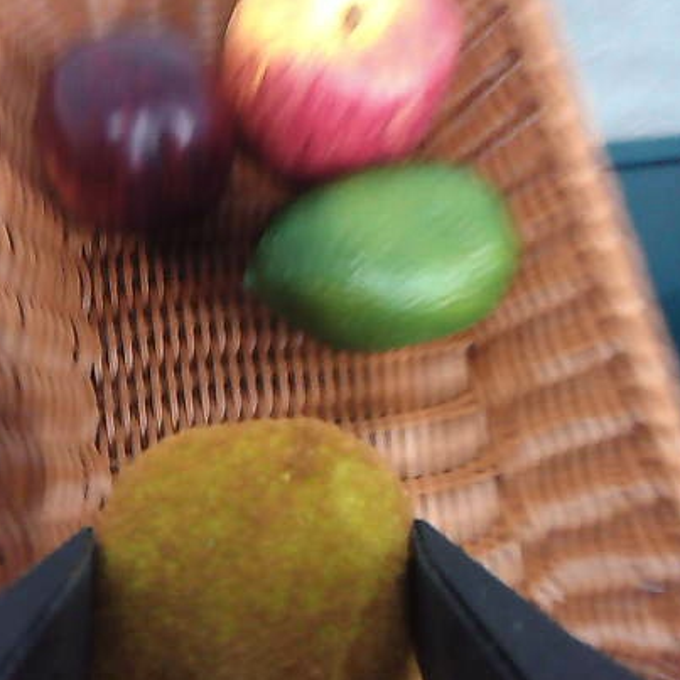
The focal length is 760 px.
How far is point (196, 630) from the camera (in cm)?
10.1
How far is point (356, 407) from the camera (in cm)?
25.5
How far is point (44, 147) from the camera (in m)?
0.227
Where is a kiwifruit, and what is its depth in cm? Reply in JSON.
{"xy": [252, 591], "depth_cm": 10.1}
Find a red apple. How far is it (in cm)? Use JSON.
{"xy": [345, 59], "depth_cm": 21.5}
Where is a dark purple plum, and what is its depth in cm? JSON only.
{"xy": [134, 127], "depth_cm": 21.2}
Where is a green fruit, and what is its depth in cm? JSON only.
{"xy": [387, 257], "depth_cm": 21.7}
